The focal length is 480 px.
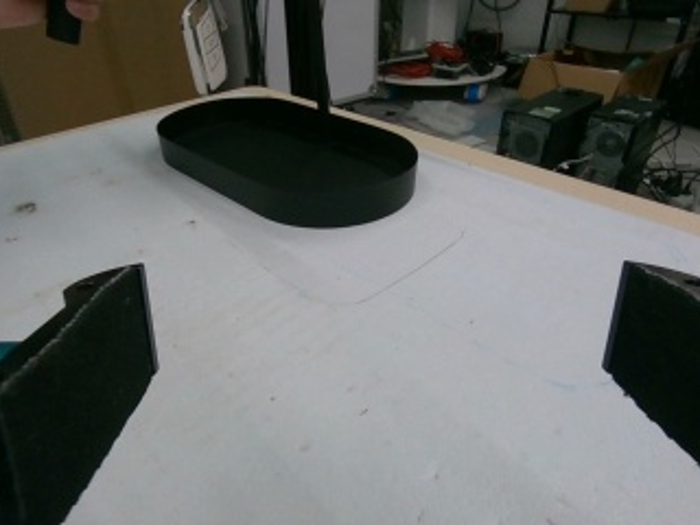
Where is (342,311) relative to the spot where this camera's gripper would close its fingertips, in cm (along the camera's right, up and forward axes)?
(-0.8, -2.3, 16.8)

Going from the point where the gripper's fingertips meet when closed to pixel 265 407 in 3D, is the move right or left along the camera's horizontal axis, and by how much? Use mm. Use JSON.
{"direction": "left", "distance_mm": 43}

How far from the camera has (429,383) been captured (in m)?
0.236

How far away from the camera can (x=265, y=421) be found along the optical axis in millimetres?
217

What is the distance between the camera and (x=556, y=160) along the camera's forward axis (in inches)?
64.02

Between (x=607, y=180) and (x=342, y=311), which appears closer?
(x=342, y=311)

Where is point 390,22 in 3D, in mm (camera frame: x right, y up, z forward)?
(264, 1577, 3131)

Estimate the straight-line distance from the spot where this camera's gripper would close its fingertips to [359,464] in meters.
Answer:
0.117

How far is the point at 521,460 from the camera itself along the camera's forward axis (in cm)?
20.2

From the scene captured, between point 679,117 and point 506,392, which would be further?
point 679,117

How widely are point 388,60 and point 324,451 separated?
123.45 inches

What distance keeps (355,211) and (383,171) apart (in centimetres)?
10.1

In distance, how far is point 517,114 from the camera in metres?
1.554

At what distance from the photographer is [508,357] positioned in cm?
25.1

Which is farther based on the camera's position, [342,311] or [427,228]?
[427,228]

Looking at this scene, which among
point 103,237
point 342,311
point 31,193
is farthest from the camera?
point 31,193

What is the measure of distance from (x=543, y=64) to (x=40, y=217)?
262.1 cm

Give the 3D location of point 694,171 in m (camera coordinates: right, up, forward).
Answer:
(1.347, 0.356, 1.914)

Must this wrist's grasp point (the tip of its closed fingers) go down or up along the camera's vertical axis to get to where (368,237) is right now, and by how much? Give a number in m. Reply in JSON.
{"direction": "up", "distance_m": 0.025}

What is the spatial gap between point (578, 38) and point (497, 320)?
3.364m

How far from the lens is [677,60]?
7.769ft

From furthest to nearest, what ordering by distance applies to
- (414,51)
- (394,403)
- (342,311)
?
1. (414,51)
2. (342,311)
3. (394,403)

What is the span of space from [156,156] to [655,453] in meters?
0.480

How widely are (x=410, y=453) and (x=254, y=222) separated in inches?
8.87

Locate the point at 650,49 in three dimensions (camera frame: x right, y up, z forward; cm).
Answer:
(167.1, 118.8, 270.6)

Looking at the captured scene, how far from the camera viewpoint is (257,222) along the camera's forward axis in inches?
14.60

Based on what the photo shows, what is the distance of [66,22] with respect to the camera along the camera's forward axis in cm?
35.9
